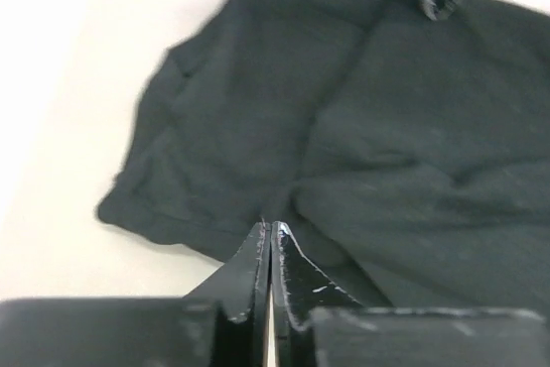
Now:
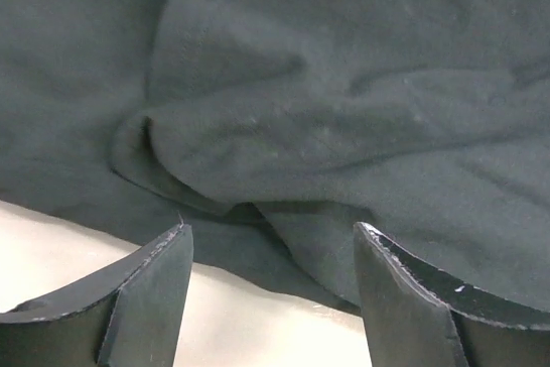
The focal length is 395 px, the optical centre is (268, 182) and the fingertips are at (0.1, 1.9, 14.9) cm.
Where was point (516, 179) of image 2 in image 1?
out of view
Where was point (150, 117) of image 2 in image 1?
[296, 186]
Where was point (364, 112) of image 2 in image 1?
[464, 199]
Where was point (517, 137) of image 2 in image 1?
out of view
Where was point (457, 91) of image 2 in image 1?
out of view
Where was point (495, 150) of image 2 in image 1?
out of view
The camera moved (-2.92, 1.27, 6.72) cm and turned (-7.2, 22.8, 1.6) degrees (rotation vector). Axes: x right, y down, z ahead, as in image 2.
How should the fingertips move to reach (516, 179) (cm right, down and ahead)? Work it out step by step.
Match in image 1: out of view, so can't triangulate
Depth by eye ~ 20.3 cm
Right of the camera ~ 12.9 cm
Down from the camera ~ -0.1 cm
Offset = (right, down, depth) - fingertips = (12.9, -0.1, 20.3) - (0.1, 1.9, 14.9) = (12.8, -2.0, 5.4) cm
Would closing now pinch that exact spot? no
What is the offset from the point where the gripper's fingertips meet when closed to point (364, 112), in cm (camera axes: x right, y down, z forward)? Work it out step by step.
Match in image 1: (464, 199)
Lens distortion: small
Corrected for the turn = (464, 199) rotated by (7.2, -22.8, -1.6) degrees = (293, 147)
Shift in x = 293 - 364 = -71 px
Pixels from centre = 293 - 268 = 25 px
Depth = (focal length * move right - pixels from centre * move ahead) / shift = (395 * (-2.92) - 25 * 6.72) / (-71) = (-1153.4 - 168) / (-71) = -1321.4 / (-71) = 18.6 cm
Right of the camera = (x - centre x) * depth / focal length = (364 - 268) * 18.6 / 395 = 4.5 cm
Down from the camera = (y - centre y) * depth / focal length = (112 - 182) * 18.6 / 395 = -3.3 cm
Offset = (right, down, depth) - fingertips = (4.5, -3.3, 18.6) - (0.1, 1.9, 14.9) = (4.4, -5.2, 3.7) cm
Would closing now pinch that exact spot? no
